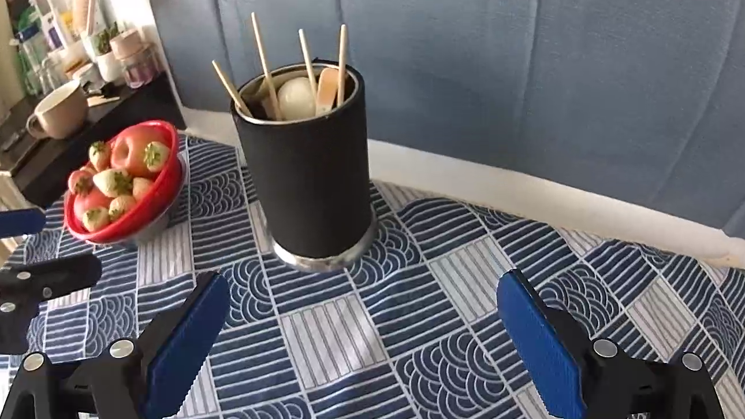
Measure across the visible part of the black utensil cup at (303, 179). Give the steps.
Physical span ≈ 9.9 cm
Edge pixels: (256, 194), (368, 160)
Apparent span = sqrt((368 - 256)^2 + (194 - 160)^2) = 117 px
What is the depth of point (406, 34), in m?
0.348
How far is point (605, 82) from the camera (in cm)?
27.7
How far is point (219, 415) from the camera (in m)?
0.224
